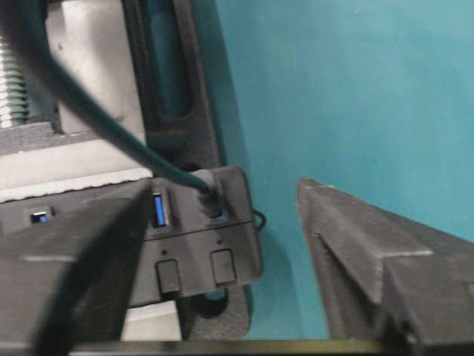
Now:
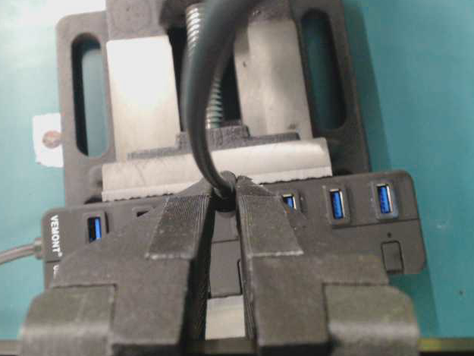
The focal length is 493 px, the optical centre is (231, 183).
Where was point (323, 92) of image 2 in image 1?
[169, 75]
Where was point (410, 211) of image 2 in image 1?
[243, 213]
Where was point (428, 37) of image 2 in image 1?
[284, 9]
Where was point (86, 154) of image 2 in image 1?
out of view
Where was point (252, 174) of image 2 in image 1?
[55, 180]
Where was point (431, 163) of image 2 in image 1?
[290, 151]
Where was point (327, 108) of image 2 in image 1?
[174, 93]
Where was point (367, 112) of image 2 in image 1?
[219, 97]
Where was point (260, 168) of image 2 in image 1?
[65, 173]
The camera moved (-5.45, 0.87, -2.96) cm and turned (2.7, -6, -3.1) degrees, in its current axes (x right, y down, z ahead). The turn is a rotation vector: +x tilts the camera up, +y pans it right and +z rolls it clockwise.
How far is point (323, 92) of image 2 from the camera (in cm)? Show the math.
Same point in image 1: (169, 75)
Lens distortion: small
Corrected for the turn = (169, 75) rotated by (-2.7, 6, 3.1) degrees = (226, 98)
Disparity in x = 226 - 323 = -97 px
Pixels from centre = 226 - 231 = -5 px
Depth = (focal length * move right - pixels from centre * move ahead) / disparity = (493 * (-5.45) - (-5) * (-2.96)) / (-97) = (-2686.85 - 14.8) / (-97) = -2701.65 / (-97) = 27.9 cm
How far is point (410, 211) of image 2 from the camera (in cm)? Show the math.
Same point in image 1: (243, 213)
Lens distortion: small
Corrected for the turn = (243, 213) rotated by (-2.7, 6, 3.1) degrees = (293, 239)
Disparity in x = 293 - 410 = -117 px
Pixels from centre = 293 - 231 = 62 px
Depth = (focal length * move right - pixels from centre * move ahead) / disparity = (493 * (-5.45) - 62 * (-2.96)) / (-117) = (-2686.85 - (-183.52)) / (-117) = -2503.33 / (-117) = 21.4 cm
